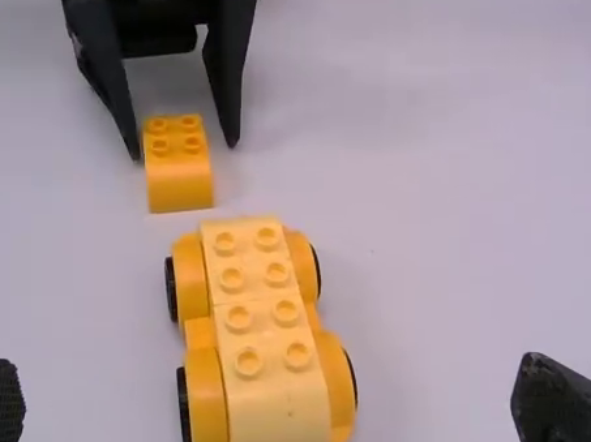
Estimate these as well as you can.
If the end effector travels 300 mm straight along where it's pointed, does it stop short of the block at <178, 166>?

no

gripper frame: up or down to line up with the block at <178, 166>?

down

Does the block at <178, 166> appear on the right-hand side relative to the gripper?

no

